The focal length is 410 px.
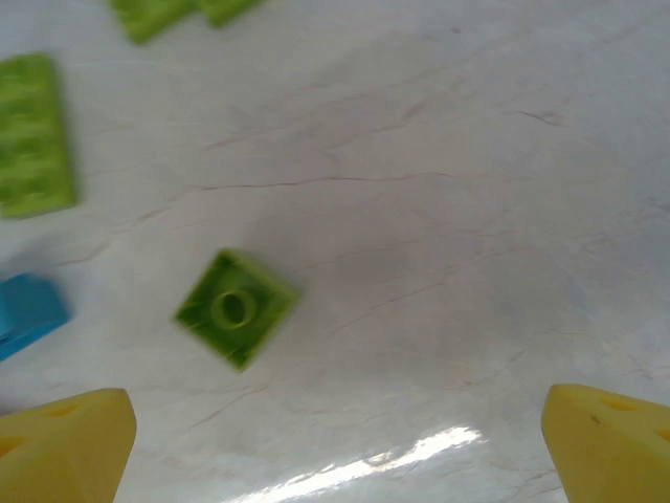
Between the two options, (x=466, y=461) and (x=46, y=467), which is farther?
(x=466, y=461)

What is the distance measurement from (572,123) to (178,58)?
0.522ft

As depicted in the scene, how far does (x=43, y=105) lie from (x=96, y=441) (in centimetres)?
14.5

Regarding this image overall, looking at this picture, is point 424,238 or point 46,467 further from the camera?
point 424,238

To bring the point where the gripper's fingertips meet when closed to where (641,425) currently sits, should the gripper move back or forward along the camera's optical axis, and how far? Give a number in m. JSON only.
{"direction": "back", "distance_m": 0.024}

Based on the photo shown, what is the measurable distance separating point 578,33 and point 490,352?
0.13m

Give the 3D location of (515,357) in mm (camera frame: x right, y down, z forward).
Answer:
(70, 40, 155)

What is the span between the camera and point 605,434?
0.07 metres

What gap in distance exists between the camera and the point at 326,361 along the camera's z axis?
0.16 metres

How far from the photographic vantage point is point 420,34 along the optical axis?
0.529 feet

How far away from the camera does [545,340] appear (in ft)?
0.51

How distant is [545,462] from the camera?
153 mm

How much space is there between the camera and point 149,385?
167 mm

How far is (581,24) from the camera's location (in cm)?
15.6

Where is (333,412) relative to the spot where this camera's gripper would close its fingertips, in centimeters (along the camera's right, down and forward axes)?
(0.0, 2.7, 6.7)

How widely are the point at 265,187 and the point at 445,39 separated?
9.2 centimetres

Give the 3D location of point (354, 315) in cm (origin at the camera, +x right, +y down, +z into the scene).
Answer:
(0.9, 2.4, 16.0)

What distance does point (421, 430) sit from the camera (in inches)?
6.18

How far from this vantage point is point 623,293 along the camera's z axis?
15.2cm

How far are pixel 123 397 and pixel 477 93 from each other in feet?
0.51

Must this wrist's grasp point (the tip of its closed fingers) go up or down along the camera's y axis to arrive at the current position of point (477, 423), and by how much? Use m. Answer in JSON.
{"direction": "down", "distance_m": 0.030}

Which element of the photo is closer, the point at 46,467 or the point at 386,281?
the point at 46,467

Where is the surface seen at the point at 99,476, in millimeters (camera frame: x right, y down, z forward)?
(-46, 45, 82)

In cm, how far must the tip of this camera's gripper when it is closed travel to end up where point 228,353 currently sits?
6.1

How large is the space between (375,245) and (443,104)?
61mm
